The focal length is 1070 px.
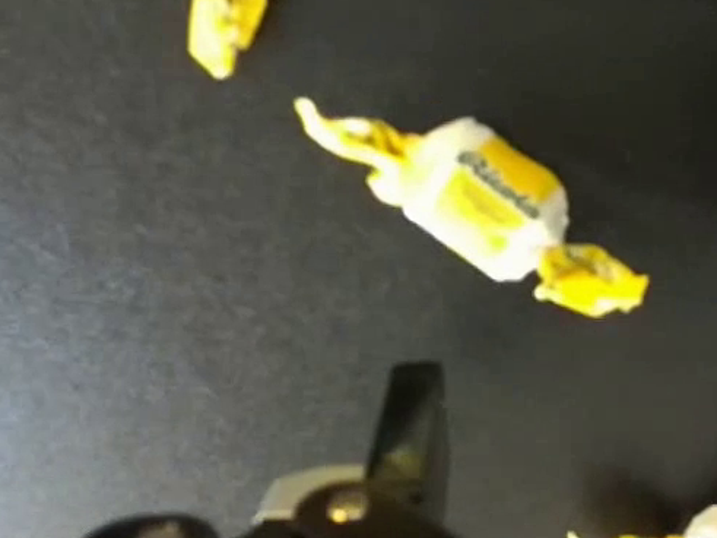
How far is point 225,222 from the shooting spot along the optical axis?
183 millimetres

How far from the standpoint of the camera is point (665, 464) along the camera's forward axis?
173mm

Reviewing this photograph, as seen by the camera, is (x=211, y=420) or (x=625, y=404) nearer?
(x=625, y=404)

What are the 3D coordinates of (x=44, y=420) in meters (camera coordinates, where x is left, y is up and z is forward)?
(0.057, -0.028, 0.209)

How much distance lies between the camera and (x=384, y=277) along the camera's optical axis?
0.18 metres

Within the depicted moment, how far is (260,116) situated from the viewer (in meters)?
0.17

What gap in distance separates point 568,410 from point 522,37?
0.06m

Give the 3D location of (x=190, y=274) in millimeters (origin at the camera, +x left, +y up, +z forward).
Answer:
(28, -1, 189)

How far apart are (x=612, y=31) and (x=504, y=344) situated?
0.175 ft

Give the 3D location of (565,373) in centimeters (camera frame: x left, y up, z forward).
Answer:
(-3.4, -1.7, 17.3)

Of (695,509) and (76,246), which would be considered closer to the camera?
(695,509)

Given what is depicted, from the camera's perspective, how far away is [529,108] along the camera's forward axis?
0.524 feet

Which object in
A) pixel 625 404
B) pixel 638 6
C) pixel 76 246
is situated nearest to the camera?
pixel 638 6

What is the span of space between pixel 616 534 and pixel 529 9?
0.294 feet

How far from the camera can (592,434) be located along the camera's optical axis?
175 millimetres

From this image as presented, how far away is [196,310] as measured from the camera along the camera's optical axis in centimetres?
19.1

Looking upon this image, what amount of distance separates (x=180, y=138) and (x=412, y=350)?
5.1 centimetres

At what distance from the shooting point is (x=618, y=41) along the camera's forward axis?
0.500ft

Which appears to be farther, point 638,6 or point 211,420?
point 211,420

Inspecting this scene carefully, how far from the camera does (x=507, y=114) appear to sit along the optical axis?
161mm

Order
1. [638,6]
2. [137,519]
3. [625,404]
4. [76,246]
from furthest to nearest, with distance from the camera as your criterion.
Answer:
[76,246], [625,404], [638,6], [137,519]
